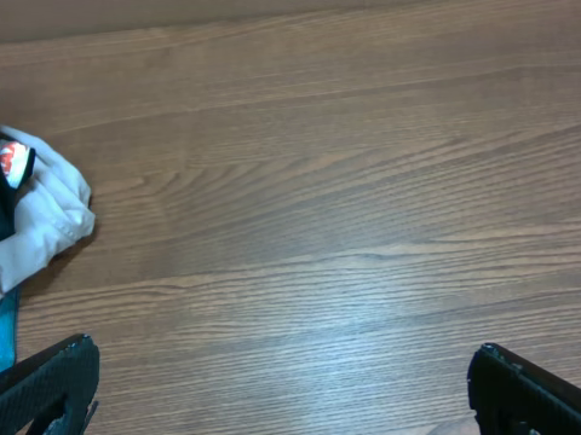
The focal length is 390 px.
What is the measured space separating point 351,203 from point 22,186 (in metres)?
0.309

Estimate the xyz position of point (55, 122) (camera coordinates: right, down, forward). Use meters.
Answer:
(-0.285, -0.115, 0.469)

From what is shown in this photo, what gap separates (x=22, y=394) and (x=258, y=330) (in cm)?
29.7

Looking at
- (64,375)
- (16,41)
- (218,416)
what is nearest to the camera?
(64,375)

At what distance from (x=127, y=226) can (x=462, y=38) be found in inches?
19.72

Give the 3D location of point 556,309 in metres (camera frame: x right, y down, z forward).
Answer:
(0.249, 0.087, 0.367)

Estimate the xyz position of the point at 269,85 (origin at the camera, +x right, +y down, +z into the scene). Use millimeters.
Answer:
(-27, -168, 499)

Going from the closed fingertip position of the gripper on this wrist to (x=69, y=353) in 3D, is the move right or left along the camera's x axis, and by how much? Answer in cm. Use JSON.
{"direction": "left", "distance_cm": 4.5}

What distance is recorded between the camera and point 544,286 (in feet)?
1.236

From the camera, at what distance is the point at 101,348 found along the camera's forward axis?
34.7cm

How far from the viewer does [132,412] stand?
324 millimetres

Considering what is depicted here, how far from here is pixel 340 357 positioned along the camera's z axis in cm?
34.6

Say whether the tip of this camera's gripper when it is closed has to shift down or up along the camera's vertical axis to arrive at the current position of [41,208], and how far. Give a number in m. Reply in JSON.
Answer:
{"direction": "up", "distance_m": 0.042}

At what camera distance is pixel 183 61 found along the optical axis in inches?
20.44

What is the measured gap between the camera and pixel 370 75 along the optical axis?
1.664 ft

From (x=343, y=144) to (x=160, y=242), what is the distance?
0.229m

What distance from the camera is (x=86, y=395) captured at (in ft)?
0.299

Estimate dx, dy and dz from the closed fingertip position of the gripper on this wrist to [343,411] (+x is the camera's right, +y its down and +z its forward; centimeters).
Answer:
(4.6, 12.8, 23.1)

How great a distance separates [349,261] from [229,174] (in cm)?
16.2

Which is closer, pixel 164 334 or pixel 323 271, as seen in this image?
pixel 164 334

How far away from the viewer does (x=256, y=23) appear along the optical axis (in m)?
0.553

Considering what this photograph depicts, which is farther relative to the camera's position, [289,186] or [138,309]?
[289,186]

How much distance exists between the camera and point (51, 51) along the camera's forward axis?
1.730ft

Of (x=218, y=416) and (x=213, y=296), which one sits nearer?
(x=218, y=416)

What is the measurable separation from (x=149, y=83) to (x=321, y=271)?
32.8 cm

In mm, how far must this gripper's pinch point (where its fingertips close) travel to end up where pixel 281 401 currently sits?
264

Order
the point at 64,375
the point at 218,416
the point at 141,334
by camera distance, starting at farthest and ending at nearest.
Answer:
the point at 141,334 > the point at 218,416 > the point at 64,375
